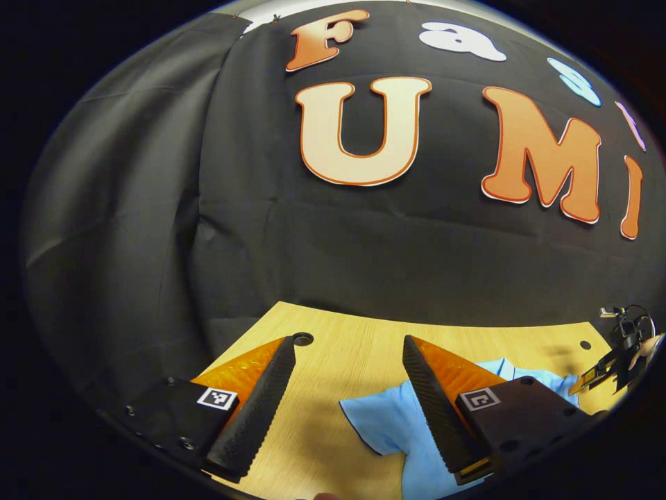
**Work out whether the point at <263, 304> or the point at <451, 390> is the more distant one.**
Between the point at <263, 304> and the point at <451, 390>, the one lying at greater depth is the point at <263, 304>.

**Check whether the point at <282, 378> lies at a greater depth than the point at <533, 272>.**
No.

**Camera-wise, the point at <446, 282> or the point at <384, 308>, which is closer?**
Looking at the point at <446, 282> and the point at <384, 308>, what sits nearer the lens is the point at <446, 282>.

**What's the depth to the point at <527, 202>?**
The z-distance from the camera to the point at <527, 202> is 32.8cm.

